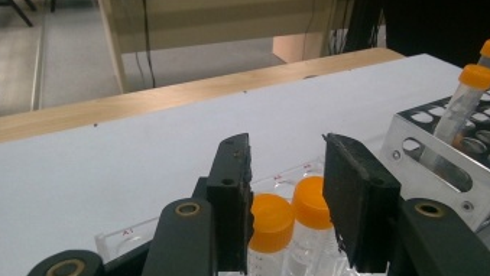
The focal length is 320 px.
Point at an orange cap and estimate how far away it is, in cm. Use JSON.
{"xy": [272, 210], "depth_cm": 11.8}
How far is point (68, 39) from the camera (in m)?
2.528
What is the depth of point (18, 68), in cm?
206.1
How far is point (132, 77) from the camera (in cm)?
167.5
